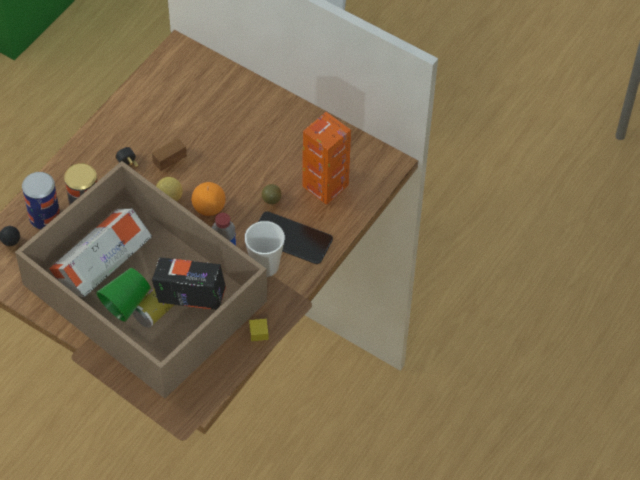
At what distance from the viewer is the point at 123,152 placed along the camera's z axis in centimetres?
366.7

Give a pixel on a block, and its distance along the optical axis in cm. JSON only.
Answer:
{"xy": [258, 329], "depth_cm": 343.7}

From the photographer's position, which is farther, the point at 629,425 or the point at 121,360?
the point at 629,425

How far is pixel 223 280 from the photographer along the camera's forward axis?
341.2 centimetres

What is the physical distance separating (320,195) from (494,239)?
1.16 m

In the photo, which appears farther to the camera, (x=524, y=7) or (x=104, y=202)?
(x=524, y=7)

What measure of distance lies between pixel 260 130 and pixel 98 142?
0.35 meters

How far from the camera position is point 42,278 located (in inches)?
134.14

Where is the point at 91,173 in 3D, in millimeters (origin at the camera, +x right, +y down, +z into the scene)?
(-467, -136, 3525)

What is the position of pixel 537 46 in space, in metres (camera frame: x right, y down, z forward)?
(0.640, -0.569, 5.070)

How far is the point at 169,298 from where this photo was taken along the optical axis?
340.9cm

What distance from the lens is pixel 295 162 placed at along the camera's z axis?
12.138 feet

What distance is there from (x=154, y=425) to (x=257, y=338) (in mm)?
994

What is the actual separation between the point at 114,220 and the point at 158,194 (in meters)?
0.10

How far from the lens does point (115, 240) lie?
3478mm

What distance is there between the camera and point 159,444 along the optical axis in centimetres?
432.4

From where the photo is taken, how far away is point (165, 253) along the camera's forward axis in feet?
11.68

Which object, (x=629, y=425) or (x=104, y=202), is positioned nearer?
(x=104, y=202)
